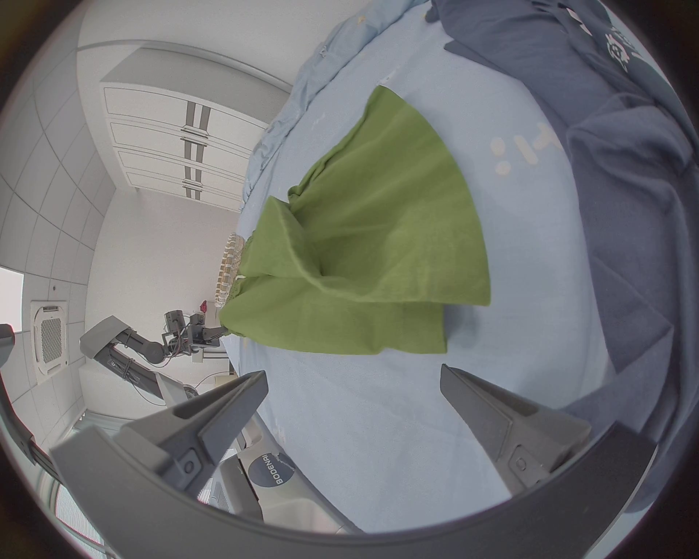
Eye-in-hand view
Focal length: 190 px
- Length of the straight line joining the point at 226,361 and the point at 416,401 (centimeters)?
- 396.6 cm.
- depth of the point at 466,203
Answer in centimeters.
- 10.0 cm.
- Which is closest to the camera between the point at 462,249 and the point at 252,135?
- The point at 462,249.
